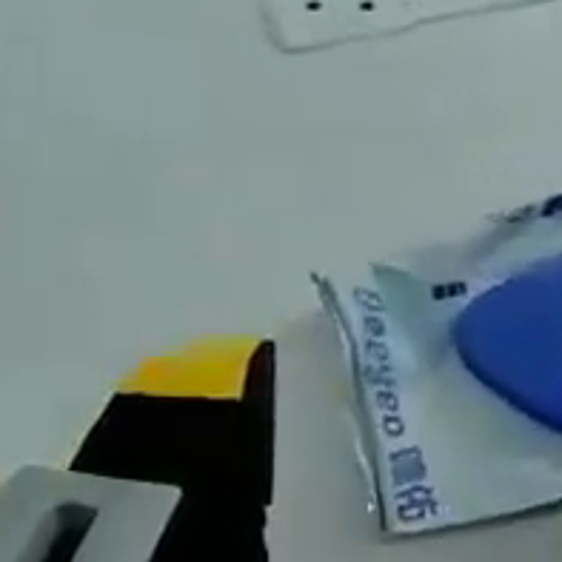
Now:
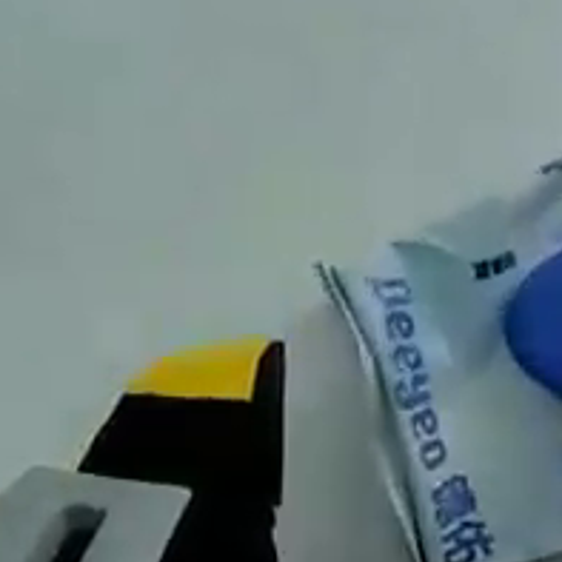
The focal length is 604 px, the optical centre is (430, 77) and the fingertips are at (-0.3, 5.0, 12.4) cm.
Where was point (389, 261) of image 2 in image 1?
[367, 276]
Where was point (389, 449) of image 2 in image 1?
[358, 418]
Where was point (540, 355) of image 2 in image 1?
[484, 360]
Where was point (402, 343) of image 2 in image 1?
[374, 339]
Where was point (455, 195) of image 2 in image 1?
[413, 235]
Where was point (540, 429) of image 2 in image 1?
[481, 417]
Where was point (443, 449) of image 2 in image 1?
[401, 423]
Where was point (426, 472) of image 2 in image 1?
[386, 439]
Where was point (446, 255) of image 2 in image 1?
[411, 278]
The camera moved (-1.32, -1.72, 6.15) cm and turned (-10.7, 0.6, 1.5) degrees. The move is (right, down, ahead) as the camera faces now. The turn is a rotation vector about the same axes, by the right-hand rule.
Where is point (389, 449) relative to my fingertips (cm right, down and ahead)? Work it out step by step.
In image 1: (358, 418)
Lens distortion: large, but it has little effect on this depth
With the camera's turn undone = (358, 418) rotated by (10.7, -0.6, -1.5) degrees = (364, 284)
Disparity in y = 284 - 449 = -165 px
Pixels from centre = 284 - 77 = 207 px
Depth = (focal length * move down - pixels from centre * move ahead) / disparity = (604 * (-1.72) - 207 * 6.15) / (-165) = (-1038.88 - 1273.05) / (-165) = -2311.93 / (-165) = 14.0 cm
Right of the camera ≈ -1.1 cm
Down from the camera ≈ 10.0 cm
Offset = (right, down, depth) - fingertips = (-1.1, 10.0, 14.0) - (-0.3, 5.0, 12.4) = (-0.8, 5.0, 1.6) cm
If I closed now, would that point be between the fingertips? no
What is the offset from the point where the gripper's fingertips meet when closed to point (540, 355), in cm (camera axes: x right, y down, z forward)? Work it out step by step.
In image 1: (484, 360)
Lens distortion: large, but it has little effect on this depth
With the camera's turn undone = (484, 360) rotated by (10.7, -0.6, -1.5) degrees = (480, 231)
Disparity in y = 231 - 355 = -124 px
Pixels from centre = 231 - 77 = 154 px
Depth = (focal length * move down - pixels from centre * move ahead) / disparity = (604 * (-1.72) - 154 * 6.15) / (-124) = (-1038.88 - 947.1) / (-124) = -1985.98 / (-124) = 16.0 cm
Right of the camera ≈ 3.2 cm
Down from the camera ≈ 8.1 cm
Offset = (right, down, depth) - fingertips = (3.2, 8.1, 16.0) - (-0.3, 5.0, 12.4) = (3.5, 3.1, 3.6) cm
If I closed now, would that point be between the fingertips? no
